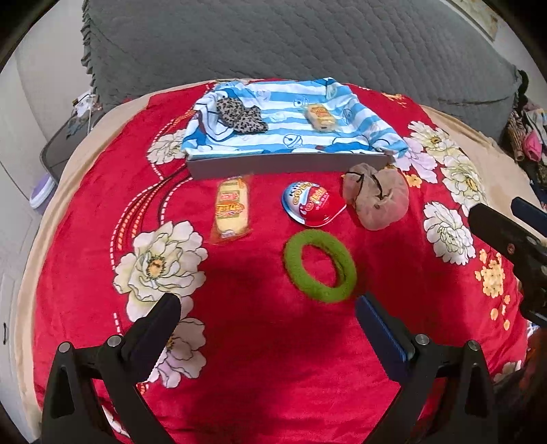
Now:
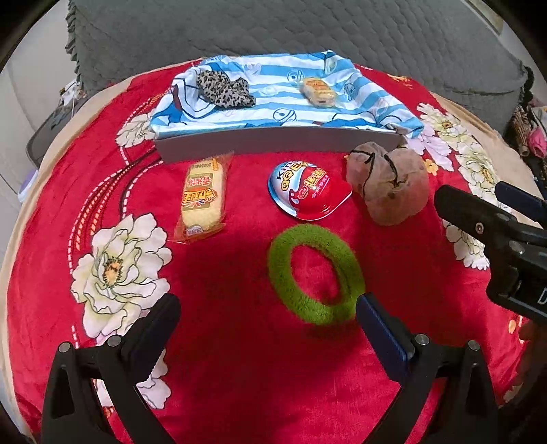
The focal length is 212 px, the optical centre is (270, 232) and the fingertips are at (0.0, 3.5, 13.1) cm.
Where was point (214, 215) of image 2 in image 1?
[243, 222]
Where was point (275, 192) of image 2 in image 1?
[287, 205]
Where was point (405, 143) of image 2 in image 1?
[393, 162]
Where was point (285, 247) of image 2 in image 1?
[296, 247]
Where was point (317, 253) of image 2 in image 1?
[321, 251]
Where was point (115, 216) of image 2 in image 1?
[154, 222]
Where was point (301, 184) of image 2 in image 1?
[308, 199]
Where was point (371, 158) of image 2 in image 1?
[361, 178]
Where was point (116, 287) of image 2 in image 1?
[159, 279]
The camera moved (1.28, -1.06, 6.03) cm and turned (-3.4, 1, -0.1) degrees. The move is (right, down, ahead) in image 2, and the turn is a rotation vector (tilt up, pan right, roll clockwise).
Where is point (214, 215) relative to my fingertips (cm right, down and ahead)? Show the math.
In image 1: (243, 222)
Lens distortion: small
Without the rotation = (243, 222) rotated by (3.4, -1, 0.1) degrees = (239, 209)
Parallax in x = 239 − 214 = 25 px
Pixels from centre = 239 − 270 = -31 px
Depth = (focal length × move right − pixels from centre × move ahead) / parallax = (212 × 1.28 − (-31) × 6.03) / 25 = (271.36 − (-186.93)) / 25 = 458.29 / 25 = 18.3 cm
Right of the camera = (x − centre x) × depth / focal length = (214 − 270) × 18.3 / 212 = -4.8 cm
Down from the camera = (y − centre y) × depth / focal length = (215 − 232) × 18.3 / 212 = -1.5 cm
Offset = (right, down, depth) − fingertips = (-4.8, -1.5, 18.3) − (0.0, 3.5, 13.1) = (-4.8, -5.0, 5.2) cm
If I closed now, would that point be between the fingertips? no
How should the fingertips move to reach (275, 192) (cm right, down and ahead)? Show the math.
In image 1: (287, 205)
Lens distortion: small
Without the rotation = (287, 205) rotated by (3.4, -1, 0.1) degrees = (283, 192)
Parallax in x = 283 − 275 = 8 px, too small to triangulate
Depth by eye ≈ 19.5 cm
Right of the camera = (x − centre x) × depth / focal length = (275 − 270) × 19.5 / 212 = 0.5 cm
Down from the camera = (y − centre y) × depth / focal length = (192 − 232) × 19.5 / 212 = -3.7 cm
Offset = (right, down, depth) − fingertips = (0.5, -3.7, 19.5) − (0.0, 3.5, 13.1) = (0.5, -7.2, 6.4) cm
If I closed now, would that point be between the fingertips? no
